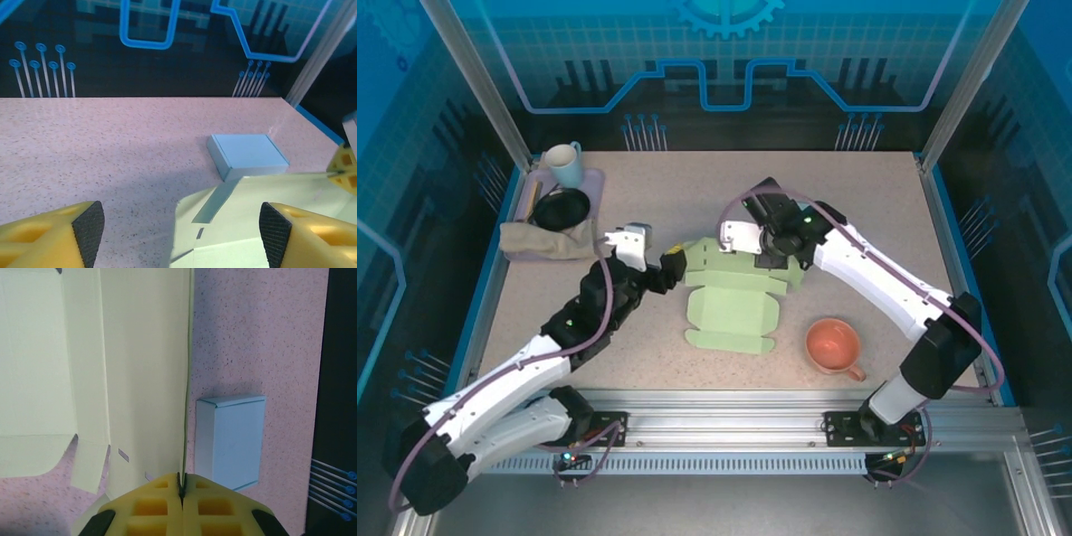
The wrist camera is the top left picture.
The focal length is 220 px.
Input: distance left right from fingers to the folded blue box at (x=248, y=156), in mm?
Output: Right: 141 mm
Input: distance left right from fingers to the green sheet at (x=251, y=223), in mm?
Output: Right: 81 mm
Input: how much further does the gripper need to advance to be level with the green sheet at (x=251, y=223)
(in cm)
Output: 10.9 cm
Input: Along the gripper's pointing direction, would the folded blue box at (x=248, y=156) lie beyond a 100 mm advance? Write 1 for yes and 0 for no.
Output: 1
